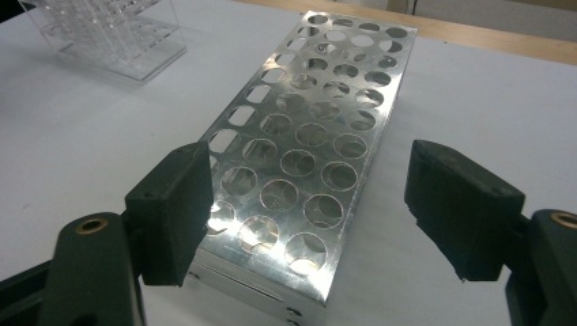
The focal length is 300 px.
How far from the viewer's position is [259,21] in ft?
1.381

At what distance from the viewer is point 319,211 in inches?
5.78

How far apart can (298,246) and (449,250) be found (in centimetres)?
6.9

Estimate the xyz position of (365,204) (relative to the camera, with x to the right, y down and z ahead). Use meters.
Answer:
(0.060, 0.033, 0.232)

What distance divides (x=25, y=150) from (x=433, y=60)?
1.442ft

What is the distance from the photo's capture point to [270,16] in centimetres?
42.8

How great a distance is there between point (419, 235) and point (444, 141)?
103 mm

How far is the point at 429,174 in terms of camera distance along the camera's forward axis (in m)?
0.089

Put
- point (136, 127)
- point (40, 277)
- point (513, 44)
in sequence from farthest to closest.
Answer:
1. point (513, 44)
2. point (136, 127)
3. point (40, 277)

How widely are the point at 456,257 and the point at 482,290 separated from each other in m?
0.148

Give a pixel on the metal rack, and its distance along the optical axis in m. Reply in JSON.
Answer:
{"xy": [306, 136], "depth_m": 0.178}

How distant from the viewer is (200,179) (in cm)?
9.0

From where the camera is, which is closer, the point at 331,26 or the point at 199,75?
the point at 331,26

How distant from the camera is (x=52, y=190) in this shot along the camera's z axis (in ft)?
0.808

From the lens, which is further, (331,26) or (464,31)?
(464,31)

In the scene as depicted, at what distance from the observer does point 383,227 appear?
219 mm

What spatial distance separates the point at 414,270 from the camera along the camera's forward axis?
0.199 metres

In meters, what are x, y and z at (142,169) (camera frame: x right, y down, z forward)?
(-0.128, 0.006, 0.258)

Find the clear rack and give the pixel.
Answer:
[108, 31]
